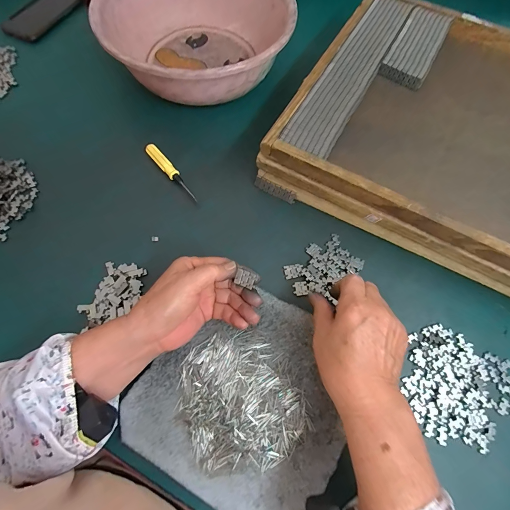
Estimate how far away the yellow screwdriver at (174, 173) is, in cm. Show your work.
Opposite edges: (146, 145), (197, 202)
Actual span across the line of sight ~ 10.8 cm
Span in pixels = sqrt((197 - 146)**2 + (202 - 145)**2) = 76 px
Focal length ~ 300 px
Depth = focal length * actual span / span in pixels = 300 * 10.8 / 76 = 42.6 cm
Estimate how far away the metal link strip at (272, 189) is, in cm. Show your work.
Opposite edges: (254, 180), (295, 200)
Actual span across the line of sight ~ 6.3 cm
Span in pixels = sqrt((295 - 254)**2 + (200 - 180)**2) = 46 px
Depth = focal length * actual span / span in pixels = 300 * 6.3 / 46 = 41.1 cm
